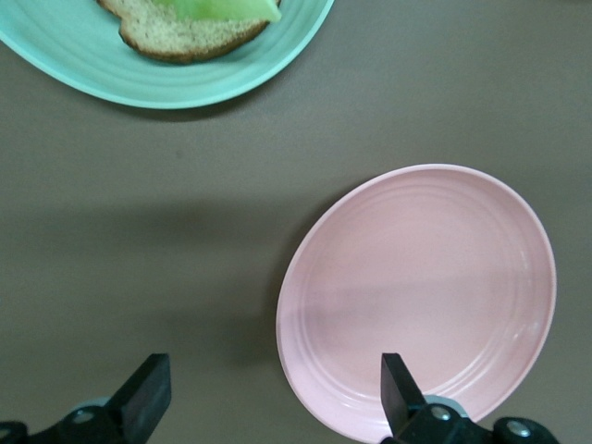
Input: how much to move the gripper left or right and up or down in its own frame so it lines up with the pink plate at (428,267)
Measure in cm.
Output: 10.2 right, 2.4 up
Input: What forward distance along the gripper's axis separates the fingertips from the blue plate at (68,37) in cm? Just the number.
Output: 3.2
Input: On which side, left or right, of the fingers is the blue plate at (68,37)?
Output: left
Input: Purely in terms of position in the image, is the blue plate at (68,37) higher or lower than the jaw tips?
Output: higher
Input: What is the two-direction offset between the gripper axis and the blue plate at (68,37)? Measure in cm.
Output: 10.8 left, 15.7 up
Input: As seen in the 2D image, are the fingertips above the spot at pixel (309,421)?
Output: yes
